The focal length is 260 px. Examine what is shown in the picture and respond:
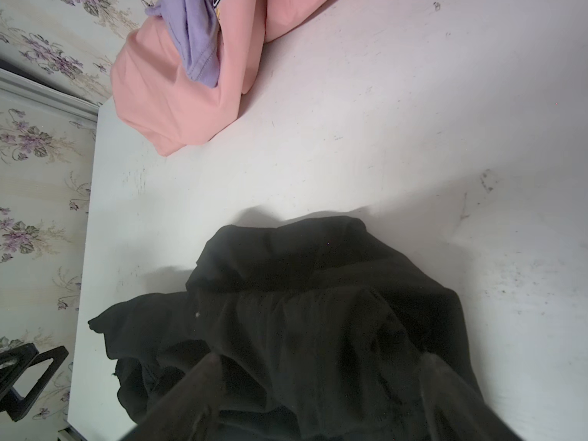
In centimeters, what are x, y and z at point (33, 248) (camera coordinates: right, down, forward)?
(-59.8, 6.1, 66.0)

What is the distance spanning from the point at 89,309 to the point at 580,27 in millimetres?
832

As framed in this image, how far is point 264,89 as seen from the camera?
0.324 meters

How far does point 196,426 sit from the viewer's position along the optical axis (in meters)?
0.080

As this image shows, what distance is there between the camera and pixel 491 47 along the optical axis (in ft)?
0.573

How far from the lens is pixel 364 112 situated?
234 millimetres

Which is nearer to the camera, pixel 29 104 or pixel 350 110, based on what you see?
pixel 350 110

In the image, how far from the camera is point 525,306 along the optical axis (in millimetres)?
149

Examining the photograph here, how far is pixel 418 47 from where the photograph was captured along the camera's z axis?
0.209 metres

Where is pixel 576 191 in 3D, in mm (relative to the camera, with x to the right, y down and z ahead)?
(169, -16, 139)

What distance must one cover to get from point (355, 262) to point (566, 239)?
0.132m

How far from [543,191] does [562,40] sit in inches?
3.65

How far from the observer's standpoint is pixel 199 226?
0.381 meters

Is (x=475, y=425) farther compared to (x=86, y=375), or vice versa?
(x=86, y=375)

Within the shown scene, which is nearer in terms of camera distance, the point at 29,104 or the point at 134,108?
the point at 134,108

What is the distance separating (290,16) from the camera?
258 mm

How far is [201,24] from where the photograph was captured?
25.7cm

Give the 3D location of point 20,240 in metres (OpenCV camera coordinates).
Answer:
(-0.613, 0.042, 0.647)

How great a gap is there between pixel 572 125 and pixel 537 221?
0.191 feet

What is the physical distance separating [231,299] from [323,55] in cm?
24.8

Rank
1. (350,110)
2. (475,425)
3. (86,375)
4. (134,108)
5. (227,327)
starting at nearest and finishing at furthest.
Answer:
(475,425)
(227,327)
(350,110)
(134,108)
(86,375)

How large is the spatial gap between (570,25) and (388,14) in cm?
13.5

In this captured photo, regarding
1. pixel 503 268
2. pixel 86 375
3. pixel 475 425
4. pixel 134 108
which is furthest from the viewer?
pixel 86 375
